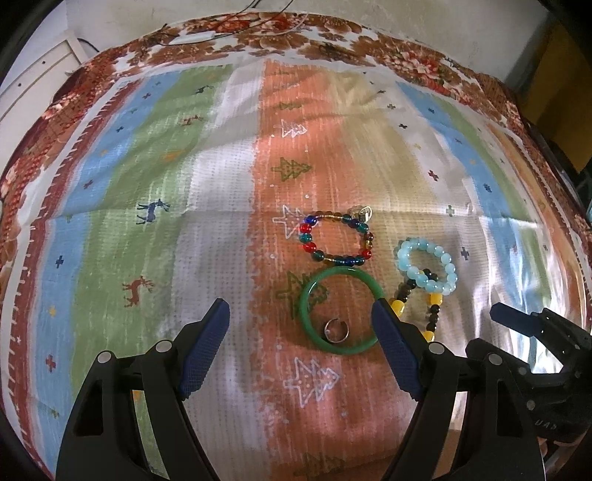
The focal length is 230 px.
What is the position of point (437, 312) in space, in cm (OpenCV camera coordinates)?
(12.7, 6.3, 17.7)

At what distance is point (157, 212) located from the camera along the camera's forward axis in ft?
0.611

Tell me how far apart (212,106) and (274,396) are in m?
0.358

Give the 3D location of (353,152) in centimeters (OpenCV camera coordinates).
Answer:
(6.5, -11.2, 25.7)

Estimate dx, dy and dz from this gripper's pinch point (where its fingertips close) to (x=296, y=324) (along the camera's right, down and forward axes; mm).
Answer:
(-2, 25, 33)

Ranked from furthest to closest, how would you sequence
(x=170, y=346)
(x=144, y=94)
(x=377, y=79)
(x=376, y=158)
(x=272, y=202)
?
(x=377, y=79)
(x=144, y=94)
(x=376, y=158)
(x=272, y=202)
(x=170, y=346)

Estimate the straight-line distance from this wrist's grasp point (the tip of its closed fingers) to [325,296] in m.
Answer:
0.052

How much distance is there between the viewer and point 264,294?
17.0 cm

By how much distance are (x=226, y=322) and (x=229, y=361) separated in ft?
0.175

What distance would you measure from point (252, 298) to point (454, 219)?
0.245 metres

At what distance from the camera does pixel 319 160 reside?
0.798 feet

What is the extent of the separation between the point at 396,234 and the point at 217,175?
7.47 inches

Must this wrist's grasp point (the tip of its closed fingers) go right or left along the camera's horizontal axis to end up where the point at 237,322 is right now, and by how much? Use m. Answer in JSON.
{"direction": "left", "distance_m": 0.046}

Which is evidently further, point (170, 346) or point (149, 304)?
point (149, 304)

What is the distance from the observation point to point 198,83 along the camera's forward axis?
0.307 m

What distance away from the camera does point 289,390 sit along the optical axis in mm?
137

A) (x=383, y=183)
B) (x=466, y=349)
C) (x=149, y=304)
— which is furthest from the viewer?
(x=383, y=183)

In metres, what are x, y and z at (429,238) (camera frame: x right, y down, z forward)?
(0.137, -0.006, 0.214)

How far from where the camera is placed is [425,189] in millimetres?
244

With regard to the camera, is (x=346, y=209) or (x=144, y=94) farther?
(x=144, y=94)

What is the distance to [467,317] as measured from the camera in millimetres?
180

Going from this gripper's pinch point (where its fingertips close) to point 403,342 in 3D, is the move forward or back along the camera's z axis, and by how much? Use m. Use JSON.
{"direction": "back", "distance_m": 0.053}

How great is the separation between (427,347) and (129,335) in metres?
0.199

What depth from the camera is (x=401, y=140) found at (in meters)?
0.286

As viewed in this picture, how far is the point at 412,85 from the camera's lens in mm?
430

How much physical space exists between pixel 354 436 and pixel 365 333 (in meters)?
0.087

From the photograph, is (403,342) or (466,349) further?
(466,349)
